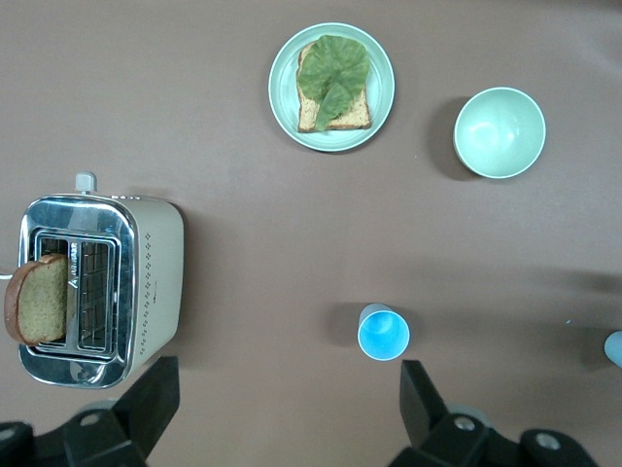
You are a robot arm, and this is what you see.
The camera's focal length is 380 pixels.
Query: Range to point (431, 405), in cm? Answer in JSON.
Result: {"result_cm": 11.7}
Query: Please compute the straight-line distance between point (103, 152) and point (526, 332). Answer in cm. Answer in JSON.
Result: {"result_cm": 78.2}
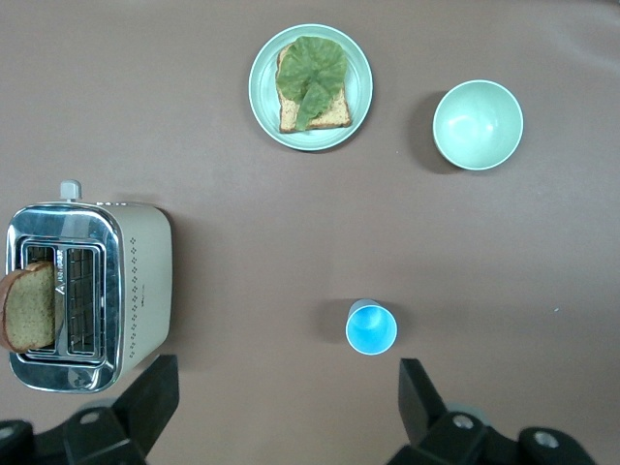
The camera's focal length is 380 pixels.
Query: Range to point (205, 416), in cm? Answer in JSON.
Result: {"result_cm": 67.1}
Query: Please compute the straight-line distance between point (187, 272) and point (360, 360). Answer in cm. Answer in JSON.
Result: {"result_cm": 33.9}
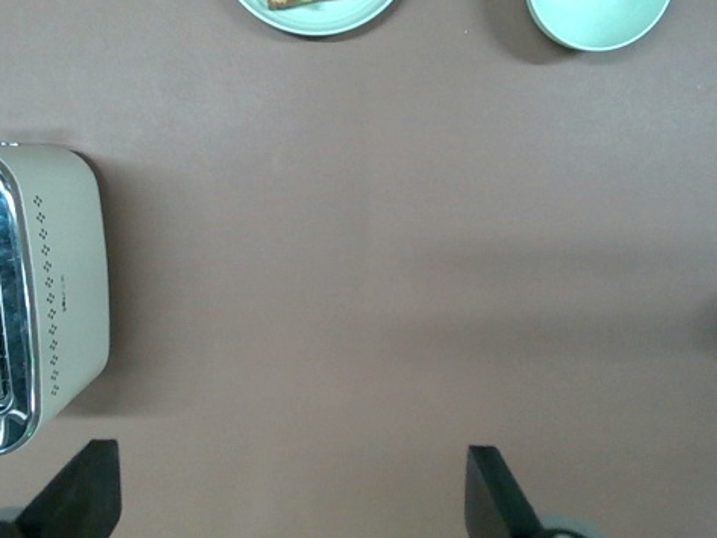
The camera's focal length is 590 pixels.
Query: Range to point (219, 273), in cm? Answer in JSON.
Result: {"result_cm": 61.5}
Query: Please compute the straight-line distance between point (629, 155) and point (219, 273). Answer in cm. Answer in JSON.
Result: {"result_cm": 44.5}
